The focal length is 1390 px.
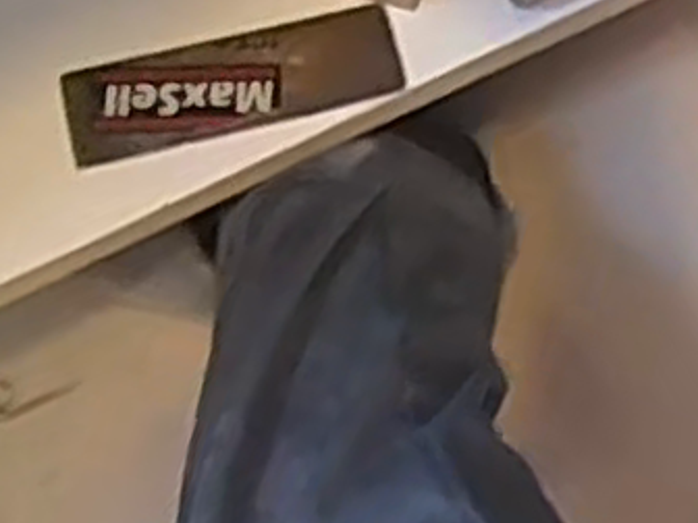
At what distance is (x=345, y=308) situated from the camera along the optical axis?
0.507 meters

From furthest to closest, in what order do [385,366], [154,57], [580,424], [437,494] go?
1. [580,424]
2. [154,57]
3. [385,366]
4. [437,494]

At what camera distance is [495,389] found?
501mm

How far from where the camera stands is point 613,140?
2.220 feet

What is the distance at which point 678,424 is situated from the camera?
0.630 m

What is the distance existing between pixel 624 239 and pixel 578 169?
0.138 feet

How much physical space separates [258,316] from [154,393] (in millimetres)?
146

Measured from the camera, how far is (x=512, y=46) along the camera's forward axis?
57.0 cm

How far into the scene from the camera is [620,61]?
2.250 feet

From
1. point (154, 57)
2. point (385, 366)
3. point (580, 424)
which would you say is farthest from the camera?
point (580, 424)

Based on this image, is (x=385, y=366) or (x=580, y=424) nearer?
(x=385, y=366)

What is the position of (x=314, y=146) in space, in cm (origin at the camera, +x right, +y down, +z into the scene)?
(-1.3, -4.6, 55.6)

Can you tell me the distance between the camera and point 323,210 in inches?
21.97

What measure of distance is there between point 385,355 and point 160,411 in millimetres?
229

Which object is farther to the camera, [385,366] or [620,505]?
[620,505]

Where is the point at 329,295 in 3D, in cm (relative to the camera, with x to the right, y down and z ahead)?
(-0.7, 1.3, 52.0)

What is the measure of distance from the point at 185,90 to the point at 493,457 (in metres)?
0.212

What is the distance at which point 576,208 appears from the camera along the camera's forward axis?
66.7 centimetres

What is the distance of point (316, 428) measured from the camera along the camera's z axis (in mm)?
463

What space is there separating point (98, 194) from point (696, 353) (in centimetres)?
28.3

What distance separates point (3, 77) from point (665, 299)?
1.025ft

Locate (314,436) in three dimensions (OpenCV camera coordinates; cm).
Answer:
(-1.1, 5.7, 46.0)
